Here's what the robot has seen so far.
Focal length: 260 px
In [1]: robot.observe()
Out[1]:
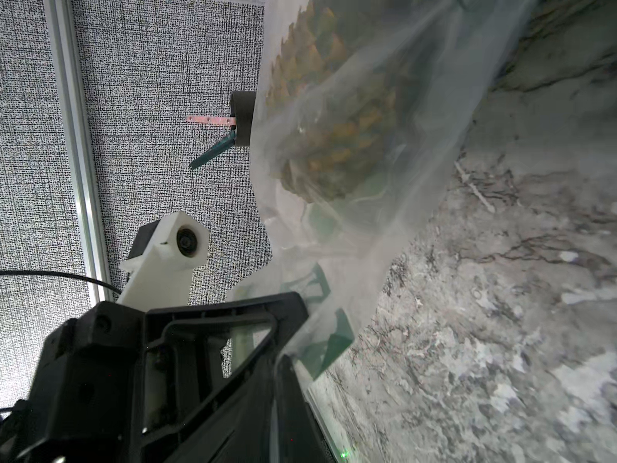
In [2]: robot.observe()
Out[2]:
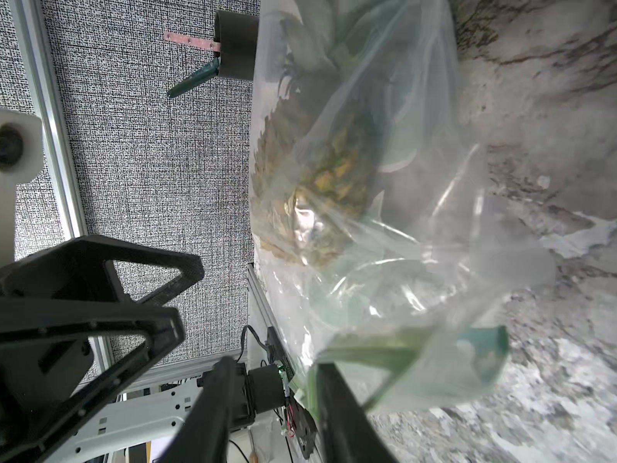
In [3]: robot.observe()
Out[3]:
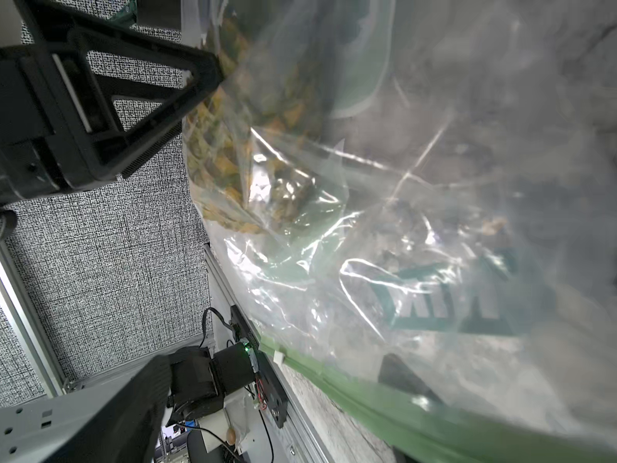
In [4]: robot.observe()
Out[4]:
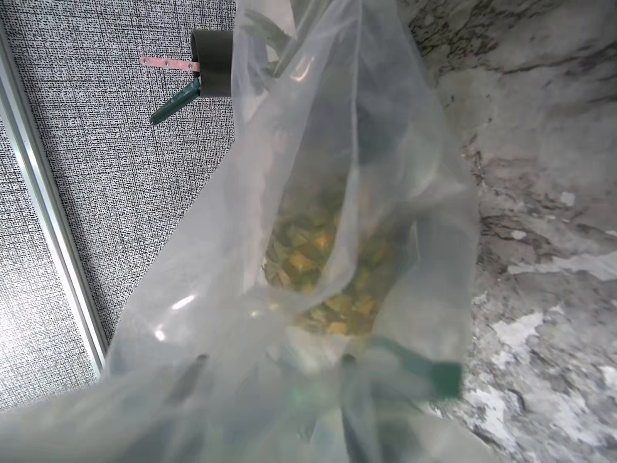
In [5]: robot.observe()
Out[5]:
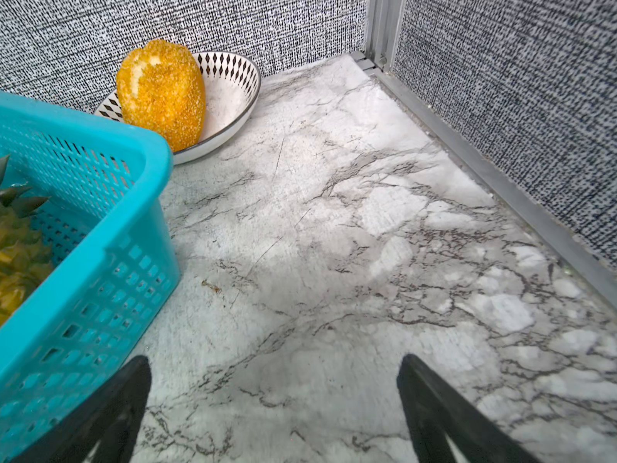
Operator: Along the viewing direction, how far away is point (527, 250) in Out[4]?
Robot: Approx. 0.14 meters.
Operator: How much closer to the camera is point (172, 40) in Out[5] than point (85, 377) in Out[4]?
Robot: 0.26 meters.
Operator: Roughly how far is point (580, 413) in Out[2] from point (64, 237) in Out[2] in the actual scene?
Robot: Approx. 0.72 meters.
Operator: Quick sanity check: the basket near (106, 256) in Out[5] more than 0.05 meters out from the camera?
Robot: Yes.
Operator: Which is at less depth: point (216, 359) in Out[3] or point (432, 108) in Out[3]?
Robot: Point (432, 108) in Out[3].
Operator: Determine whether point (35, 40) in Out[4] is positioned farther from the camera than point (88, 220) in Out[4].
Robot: No.
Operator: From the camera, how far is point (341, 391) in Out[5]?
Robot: Approx. 0.16 meters.
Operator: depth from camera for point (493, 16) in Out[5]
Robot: Approx. 0.27 meters.
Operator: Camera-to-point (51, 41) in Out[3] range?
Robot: Approx. 0.08 meters.
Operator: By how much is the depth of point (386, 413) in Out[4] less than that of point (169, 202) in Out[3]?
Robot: 0.37 meters.
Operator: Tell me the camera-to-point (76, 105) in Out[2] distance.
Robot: Approx. 0.43 meters.
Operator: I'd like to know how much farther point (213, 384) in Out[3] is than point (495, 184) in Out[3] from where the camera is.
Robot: Approx. 0.26 meters.
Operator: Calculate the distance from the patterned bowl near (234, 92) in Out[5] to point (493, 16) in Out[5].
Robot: Approx. 0.27 meters.
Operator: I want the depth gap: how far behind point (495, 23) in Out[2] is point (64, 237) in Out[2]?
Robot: Approx. 0.34 meters.
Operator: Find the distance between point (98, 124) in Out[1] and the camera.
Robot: Approx. 0.46 meters.
